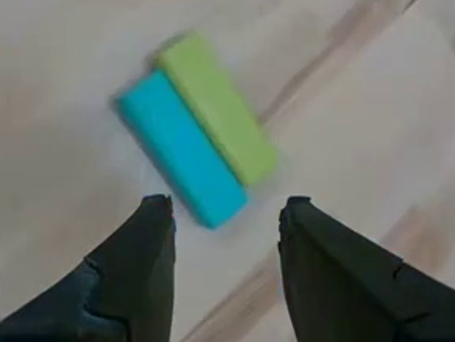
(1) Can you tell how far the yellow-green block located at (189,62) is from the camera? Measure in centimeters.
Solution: Looks like 23.6cm.
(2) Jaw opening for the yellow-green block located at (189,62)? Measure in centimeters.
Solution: Close to 2.4cm.
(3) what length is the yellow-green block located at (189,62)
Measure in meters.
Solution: I'd put the yellow-green block located at (189,62) at 0.077m.
